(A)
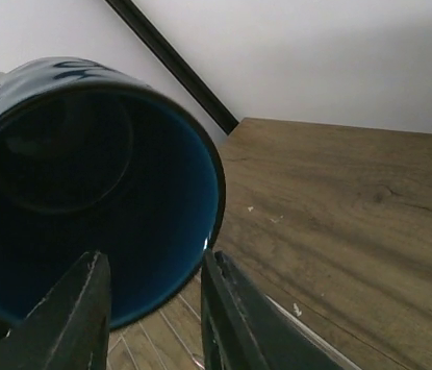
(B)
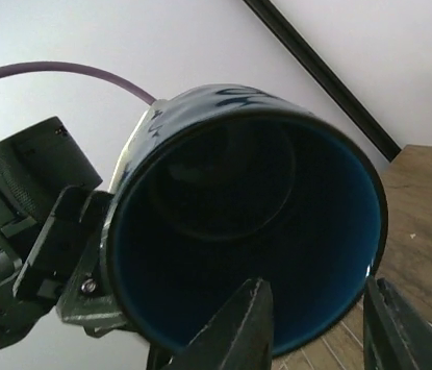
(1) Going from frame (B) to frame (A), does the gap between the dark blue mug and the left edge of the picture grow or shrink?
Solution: Shrink
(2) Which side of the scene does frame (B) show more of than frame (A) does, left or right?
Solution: Left
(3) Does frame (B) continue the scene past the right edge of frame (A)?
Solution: No
